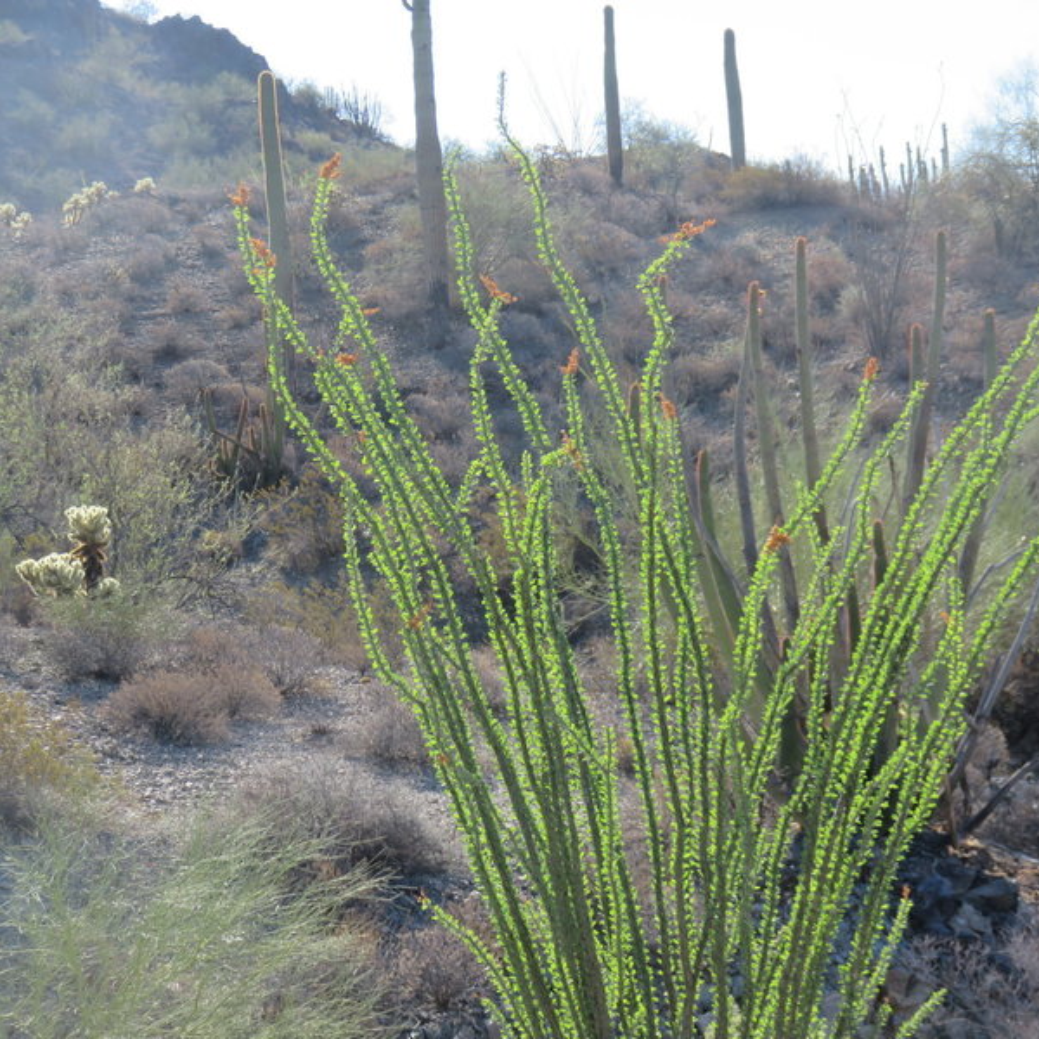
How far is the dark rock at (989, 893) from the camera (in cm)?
477.0
